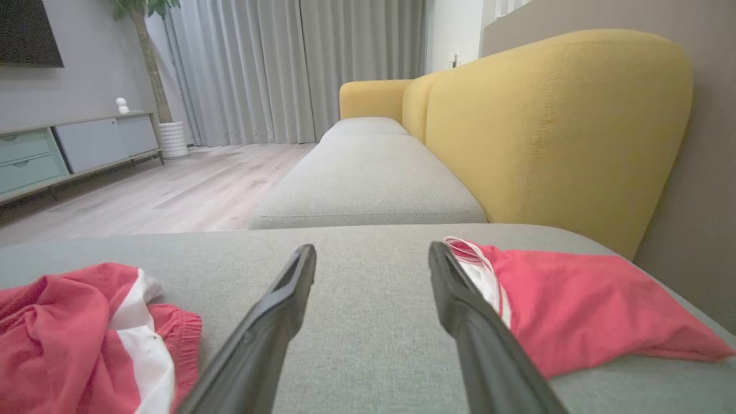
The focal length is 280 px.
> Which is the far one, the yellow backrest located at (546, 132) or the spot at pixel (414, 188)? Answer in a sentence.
The spot at pixel (414, 188) is further.
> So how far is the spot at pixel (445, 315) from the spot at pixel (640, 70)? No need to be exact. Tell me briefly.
Approximately 64 centimeters.
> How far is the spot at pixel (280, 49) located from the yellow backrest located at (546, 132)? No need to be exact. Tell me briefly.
Estimated: 354 centimeters.
